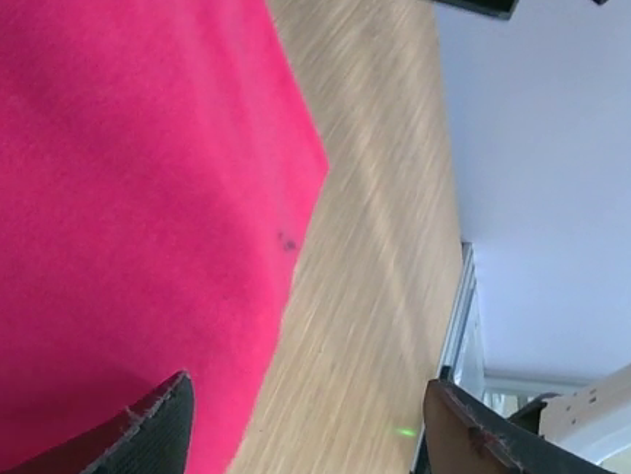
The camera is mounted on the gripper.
How far away from the fingertips is the red cloth @ 92,164, in meters?
=> 0.08 meters
